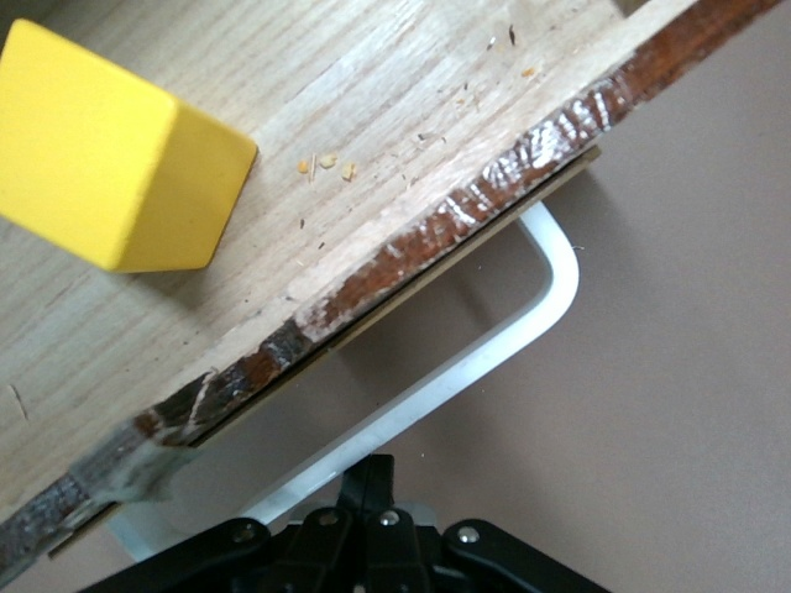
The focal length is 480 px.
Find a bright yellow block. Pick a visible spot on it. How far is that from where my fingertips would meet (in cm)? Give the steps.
Where the fingertips would meet: at (369, 482), depth ≈ 16.4 cm
Bright yellow block: at (125, 176), depth ≈ 12.2 cm
Forward = object depth - fingertip depth = 12.2 - 16.4 = -4.2 cm
Right of the fingertips ≈ -6.0 cm
Down from the fingertips ≈ -9.4 cm
Distance = sqrt(forward^2 + right^2 + down^2) = sqrt((-4.2)^2 + (-6.0)^2 + (-9.4)^2) = 11.9 cm
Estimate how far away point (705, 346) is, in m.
0.259
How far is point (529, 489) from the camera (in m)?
0.279
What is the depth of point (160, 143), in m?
0.121
